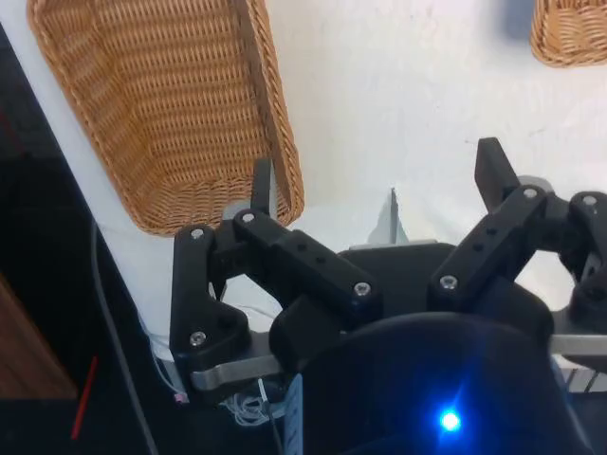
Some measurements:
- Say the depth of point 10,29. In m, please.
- About 0.561 m.
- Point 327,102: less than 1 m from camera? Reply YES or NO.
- YES.
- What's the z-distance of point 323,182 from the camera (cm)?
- About 69.4 cm.
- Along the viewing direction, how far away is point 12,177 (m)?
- About 1.571 m.
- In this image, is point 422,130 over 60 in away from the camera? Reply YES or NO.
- NO.
